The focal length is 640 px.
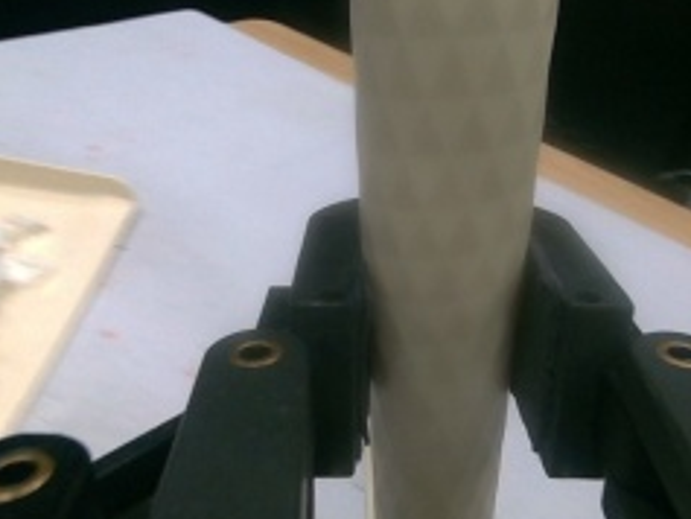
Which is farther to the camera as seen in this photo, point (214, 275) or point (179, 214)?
point (179, 214)

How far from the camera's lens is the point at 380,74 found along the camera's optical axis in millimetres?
70

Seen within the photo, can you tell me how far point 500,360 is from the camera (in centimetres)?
9.1

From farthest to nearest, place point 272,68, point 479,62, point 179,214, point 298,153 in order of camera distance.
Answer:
point 272,68, point 298,153, point 179,214, point 479,62

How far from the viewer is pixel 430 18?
64mm

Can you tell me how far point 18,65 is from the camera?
48.1cm

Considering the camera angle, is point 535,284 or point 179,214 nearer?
point 535,284

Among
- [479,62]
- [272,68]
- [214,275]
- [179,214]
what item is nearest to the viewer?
[479,62]

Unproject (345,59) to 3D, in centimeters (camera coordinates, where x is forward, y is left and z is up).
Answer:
(64.2, -0.1, 20.5)

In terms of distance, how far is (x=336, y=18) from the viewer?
149.3cm

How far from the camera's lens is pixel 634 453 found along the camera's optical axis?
7.0 cm

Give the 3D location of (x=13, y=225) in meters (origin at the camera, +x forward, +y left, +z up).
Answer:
(0.331, 0.169, 0.017)

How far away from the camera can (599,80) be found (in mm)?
1807

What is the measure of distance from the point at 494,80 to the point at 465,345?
3.6cm

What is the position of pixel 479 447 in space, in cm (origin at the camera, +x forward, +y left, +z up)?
(9.8, -2.1, -2.9)

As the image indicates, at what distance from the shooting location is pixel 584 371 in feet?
0.249

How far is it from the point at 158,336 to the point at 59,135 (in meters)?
0.194

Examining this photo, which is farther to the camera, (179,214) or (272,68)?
(272,68)

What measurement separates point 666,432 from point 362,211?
44mm

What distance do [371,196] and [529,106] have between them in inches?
0.87

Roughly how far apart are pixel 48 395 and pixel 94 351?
0.087ft

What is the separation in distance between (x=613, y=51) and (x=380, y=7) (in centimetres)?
192.1

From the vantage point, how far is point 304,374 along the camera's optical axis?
2.71 inches
